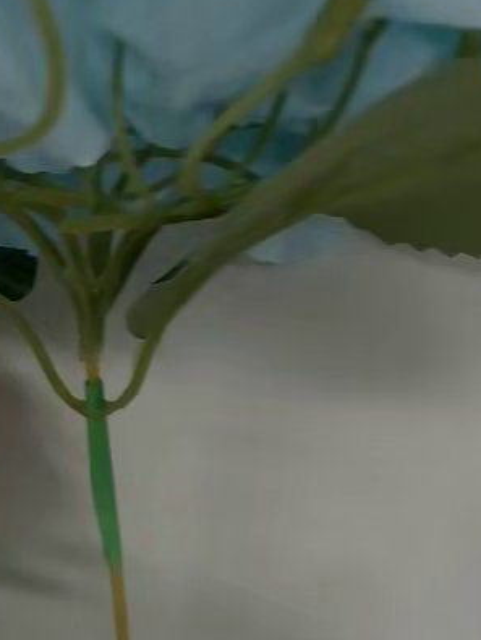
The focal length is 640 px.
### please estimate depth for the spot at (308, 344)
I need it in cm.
Approximately 16.1 centimetres.

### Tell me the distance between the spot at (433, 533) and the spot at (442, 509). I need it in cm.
They're about 0.7 centimetres apart.

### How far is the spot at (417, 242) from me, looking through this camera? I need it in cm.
Roughly 14.4 centimetres from the viewpoint.

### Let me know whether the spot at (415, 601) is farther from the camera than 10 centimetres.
yes

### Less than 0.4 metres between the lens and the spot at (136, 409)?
yes

